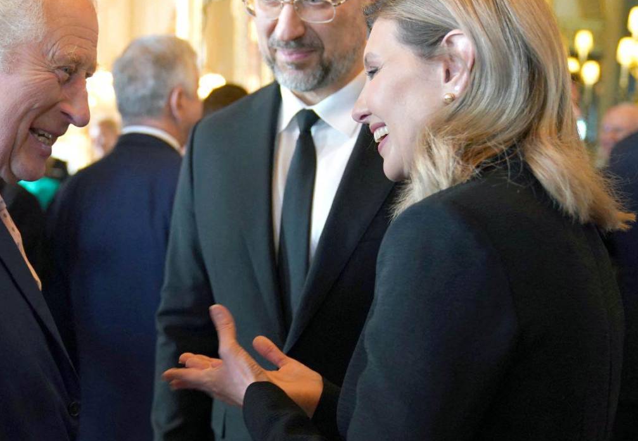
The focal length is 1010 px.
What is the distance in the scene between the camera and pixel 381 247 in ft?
4.00

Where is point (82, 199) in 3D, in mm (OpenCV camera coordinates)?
(-697, -62, 2945)

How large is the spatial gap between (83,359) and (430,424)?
1.96m

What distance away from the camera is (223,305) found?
189 centimetres

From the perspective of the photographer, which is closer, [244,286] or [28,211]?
[244,286]

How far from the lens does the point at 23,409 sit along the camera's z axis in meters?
1.26

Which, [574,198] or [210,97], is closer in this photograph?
[574,198]

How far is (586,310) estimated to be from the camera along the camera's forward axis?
122 cm

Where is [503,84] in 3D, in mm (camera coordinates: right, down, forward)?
(229, -170, 1279)

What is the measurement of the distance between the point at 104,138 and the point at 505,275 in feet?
20.7

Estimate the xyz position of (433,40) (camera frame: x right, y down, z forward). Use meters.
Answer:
(0.15, -0.23, 1.32)

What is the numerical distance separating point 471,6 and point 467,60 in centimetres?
7

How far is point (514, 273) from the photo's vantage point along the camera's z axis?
3.80 feet

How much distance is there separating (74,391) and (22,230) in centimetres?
159

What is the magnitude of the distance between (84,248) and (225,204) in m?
1.10

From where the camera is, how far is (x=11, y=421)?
1.25 m

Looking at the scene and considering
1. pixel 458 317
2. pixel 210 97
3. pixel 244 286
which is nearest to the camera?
pixel 458 317

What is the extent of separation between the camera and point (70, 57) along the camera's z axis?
1400 mm

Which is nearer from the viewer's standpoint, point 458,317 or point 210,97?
point 458,317

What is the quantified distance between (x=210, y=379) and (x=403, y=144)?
474 mm

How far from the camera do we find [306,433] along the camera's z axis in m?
1.34

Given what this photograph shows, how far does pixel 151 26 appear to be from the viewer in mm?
14261

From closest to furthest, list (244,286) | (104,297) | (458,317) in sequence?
1. (458,317)
2. (244,286)
3. (104,297)
